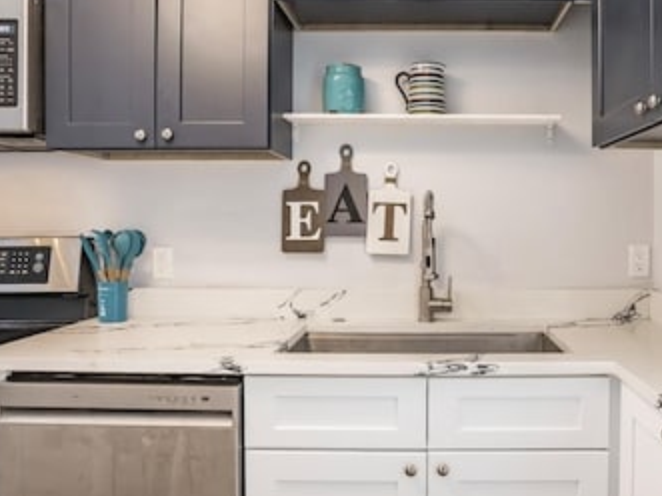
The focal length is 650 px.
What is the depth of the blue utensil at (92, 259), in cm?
212.3
